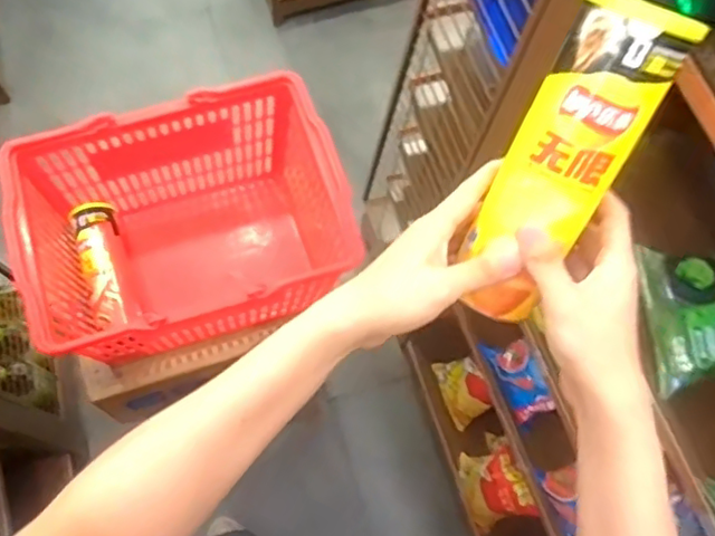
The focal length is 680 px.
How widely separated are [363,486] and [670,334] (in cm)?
107.0

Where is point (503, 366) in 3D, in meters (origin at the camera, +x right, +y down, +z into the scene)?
(0.264, 0.183, 1.273)

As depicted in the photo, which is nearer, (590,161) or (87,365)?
(590,161)

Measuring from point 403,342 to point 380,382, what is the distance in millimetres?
118

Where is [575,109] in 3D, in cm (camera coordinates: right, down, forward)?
(13.1, -9.5, 43.1)

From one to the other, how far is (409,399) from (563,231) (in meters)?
1.265

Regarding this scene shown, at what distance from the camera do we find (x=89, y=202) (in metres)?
1.003

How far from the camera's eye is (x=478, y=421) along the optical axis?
1527mm

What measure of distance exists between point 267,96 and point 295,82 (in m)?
0.047

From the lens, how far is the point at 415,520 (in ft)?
5.304

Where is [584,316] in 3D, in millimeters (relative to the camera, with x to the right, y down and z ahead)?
(143, 32, 446)

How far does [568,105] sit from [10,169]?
2.344ft

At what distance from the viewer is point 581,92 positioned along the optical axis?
0.428 meters

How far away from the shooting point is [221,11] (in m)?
2.276

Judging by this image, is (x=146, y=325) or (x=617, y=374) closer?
(x=617, y=374)

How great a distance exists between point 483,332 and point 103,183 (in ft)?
2.377

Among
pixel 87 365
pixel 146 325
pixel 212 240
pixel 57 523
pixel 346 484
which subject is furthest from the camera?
pixel 346 484

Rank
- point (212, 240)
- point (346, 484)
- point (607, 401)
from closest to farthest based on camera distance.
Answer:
1. point (607, 401)
2. point (212, 240)
3. point (346, 484)

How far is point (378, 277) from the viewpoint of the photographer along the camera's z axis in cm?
47.3

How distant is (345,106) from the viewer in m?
1.910

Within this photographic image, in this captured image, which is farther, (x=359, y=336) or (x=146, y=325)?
(x=146, y=325)

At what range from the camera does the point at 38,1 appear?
2.101 metres

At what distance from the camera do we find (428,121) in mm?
1180
